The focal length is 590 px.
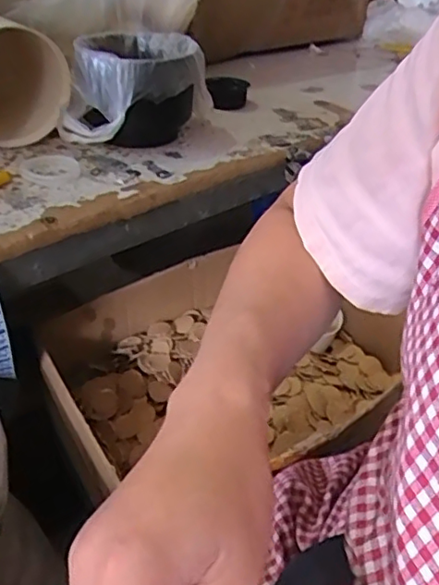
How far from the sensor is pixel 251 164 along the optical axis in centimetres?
70.6

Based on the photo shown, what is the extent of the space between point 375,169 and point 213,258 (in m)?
0.50

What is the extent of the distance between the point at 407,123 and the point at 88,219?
34.1 cm

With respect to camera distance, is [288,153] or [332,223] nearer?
[332,223]

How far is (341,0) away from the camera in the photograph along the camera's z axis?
112.5 cm

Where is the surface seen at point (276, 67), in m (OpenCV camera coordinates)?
(0.110, -0.430, 1.115)

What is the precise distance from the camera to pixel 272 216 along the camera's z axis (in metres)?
0.42

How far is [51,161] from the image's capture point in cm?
65.7

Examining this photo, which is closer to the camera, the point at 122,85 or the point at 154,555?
the point at 154,555

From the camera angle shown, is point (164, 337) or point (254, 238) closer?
point (254, 238)

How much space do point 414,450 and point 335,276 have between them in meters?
0.15

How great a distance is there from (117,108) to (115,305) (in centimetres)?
24.5

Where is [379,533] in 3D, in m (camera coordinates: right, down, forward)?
(0.078, 0.117, 0.297)

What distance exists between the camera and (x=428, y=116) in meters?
0.29

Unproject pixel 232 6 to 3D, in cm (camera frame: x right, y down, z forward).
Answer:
(2.1, -46.5, 93.7)

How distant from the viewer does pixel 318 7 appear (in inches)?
42.61

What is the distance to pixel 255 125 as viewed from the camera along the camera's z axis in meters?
0.82

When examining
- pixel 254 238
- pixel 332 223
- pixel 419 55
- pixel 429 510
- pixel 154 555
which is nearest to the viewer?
pixel 154 555

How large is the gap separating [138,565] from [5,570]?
508mm

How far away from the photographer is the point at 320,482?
1.560ft

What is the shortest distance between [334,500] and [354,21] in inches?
43.50

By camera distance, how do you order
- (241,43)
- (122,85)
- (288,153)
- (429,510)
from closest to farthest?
(429,510) < (122,85) < (288,153) < (241,43)

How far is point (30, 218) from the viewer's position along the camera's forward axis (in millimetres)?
550
